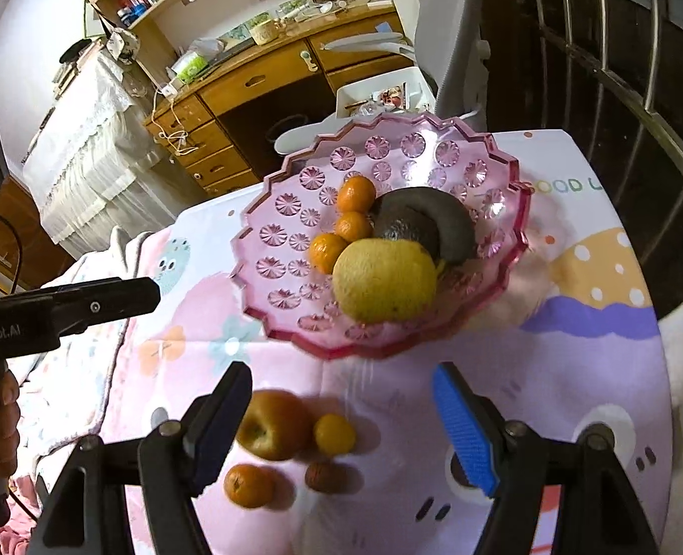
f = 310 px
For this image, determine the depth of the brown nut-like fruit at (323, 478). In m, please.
0.195 m
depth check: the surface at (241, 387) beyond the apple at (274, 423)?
No
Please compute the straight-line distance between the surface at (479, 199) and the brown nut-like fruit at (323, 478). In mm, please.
267 mm
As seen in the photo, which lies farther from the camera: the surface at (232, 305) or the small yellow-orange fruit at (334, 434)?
The surface at (232, 305)
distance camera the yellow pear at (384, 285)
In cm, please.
18.4 cm
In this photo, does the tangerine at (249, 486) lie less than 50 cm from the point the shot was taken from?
Yes
